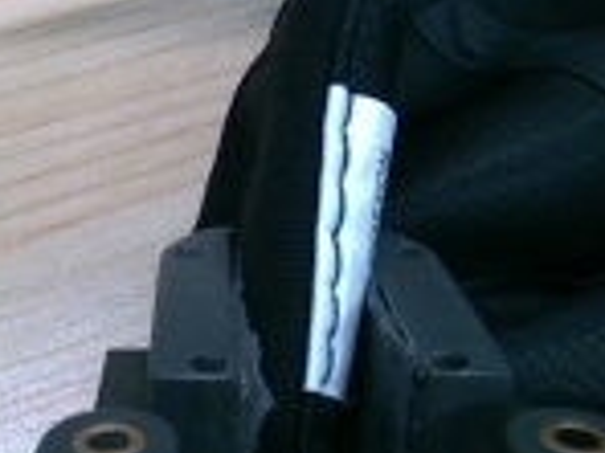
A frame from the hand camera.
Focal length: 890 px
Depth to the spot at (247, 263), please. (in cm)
About 9.6 centimeters.
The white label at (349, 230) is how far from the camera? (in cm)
About 9.3 centimeters.
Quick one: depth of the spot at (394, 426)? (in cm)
About 8.2 centimeters.
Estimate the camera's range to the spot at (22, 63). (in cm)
About 16.4 centimeters.
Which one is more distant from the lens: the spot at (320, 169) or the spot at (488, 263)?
The spot at (488, 263).
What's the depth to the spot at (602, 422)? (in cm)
About 7.7 centimeters.
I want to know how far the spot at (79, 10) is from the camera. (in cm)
About 17.3 centimeters.
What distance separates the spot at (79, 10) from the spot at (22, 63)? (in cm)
About 1.7 centimeters.
